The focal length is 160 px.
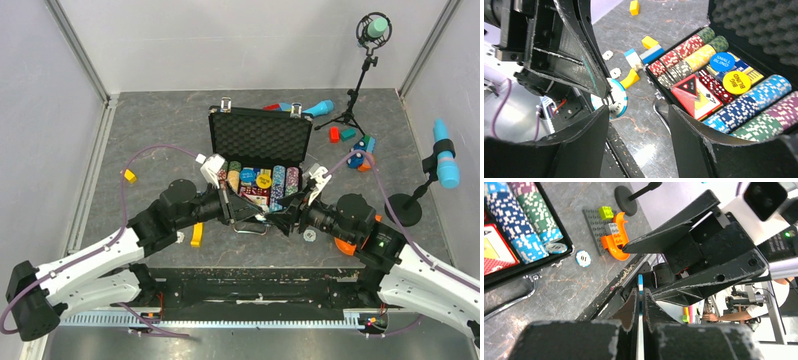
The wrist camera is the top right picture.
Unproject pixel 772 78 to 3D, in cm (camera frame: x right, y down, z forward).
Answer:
(24.2, -2.0, 29.1)

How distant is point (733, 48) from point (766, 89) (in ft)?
0.388

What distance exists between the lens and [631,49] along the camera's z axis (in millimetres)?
468

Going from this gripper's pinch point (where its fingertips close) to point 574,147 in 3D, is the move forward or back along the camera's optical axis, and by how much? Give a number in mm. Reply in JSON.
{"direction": "back", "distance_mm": 79}

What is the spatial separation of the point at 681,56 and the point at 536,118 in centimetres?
47.0

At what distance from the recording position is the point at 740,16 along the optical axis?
330 mm

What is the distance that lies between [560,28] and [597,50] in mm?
39

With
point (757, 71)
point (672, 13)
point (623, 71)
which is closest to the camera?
point (757, 71)

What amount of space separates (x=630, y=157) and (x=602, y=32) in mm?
468

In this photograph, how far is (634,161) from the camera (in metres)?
0.351

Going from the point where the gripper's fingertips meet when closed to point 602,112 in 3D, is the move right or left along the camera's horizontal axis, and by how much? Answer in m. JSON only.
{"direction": "left", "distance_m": 0.027}

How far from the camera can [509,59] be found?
141mm

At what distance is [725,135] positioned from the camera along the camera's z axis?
0.251 ft

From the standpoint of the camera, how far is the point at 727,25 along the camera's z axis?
37.1 centimetres

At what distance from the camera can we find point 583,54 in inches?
5.68

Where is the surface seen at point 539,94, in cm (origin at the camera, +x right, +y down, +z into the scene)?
(-26.3, 1.2, 41.5)

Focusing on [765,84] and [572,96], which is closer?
[765,84]

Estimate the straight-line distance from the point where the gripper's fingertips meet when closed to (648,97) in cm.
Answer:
26.4

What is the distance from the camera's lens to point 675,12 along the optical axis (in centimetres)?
52.9

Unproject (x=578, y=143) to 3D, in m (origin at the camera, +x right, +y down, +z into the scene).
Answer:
(-0.029, 0.026, 0.075)

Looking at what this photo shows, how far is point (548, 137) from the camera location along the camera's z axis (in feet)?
0.241

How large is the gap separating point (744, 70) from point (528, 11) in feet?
1.219

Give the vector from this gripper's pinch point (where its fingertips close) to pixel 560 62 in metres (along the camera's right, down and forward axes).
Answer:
(-0.078, -0.044, 0.008)

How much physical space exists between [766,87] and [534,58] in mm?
355

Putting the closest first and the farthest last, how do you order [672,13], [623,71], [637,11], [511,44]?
[511,44] → [623,71] → [672,13] → [637,11]

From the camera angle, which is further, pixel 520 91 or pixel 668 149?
pixel 520 91

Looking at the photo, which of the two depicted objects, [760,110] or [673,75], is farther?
[673,75]
